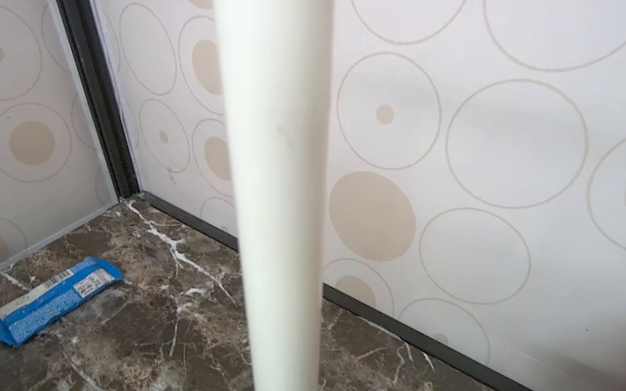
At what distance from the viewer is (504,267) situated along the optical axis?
371 mm

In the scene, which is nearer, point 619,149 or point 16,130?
point 619,149

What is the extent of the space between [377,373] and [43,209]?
0.532 m

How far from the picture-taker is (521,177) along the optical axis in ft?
1.089

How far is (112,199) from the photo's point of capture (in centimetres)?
67.3

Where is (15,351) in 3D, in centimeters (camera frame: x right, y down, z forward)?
(-31.0, 15.1, 38.3)

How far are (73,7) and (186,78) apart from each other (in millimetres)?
177

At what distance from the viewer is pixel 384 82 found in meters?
0.363

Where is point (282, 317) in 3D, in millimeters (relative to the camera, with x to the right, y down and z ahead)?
(-7, 26, 85)

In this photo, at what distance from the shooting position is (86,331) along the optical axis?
406 mm

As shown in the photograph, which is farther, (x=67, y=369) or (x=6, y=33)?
(x=6, y=33)

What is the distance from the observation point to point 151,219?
0.572 meters

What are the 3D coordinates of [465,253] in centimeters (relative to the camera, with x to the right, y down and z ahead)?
(15.2, 5.6, 38.8)

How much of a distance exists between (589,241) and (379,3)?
0.828ft

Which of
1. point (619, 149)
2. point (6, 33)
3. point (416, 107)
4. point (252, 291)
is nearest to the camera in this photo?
point (252, 291)

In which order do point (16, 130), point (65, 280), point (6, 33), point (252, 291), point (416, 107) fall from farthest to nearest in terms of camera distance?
point (16, 130)
point (6, 33)
point (65, 280)
point (416, 107)
point (252, 291)

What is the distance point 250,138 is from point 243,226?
0.064 ft

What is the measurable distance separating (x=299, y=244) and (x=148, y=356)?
384 mm

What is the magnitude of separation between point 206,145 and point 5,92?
258mm

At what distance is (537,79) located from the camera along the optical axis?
0.978 feet

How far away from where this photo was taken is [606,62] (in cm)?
27.2

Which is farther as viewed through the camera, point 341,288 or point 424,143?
point 341,288

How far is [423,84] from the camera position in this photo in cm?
34.5
